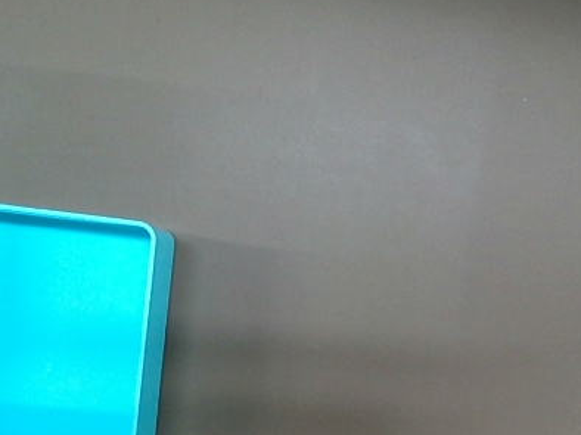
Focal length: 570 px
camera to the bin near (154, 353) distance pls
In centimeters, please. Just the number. 53.7
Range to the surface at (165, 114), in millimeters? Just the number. 594
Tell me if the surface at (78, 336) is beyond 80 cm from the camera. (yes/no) No.
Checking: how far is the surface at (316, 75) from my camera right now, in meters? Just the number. 0.584
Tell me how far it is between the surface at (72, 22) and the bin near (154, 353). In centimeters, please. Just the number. 33.0
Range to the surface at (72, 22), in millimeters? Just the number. 600
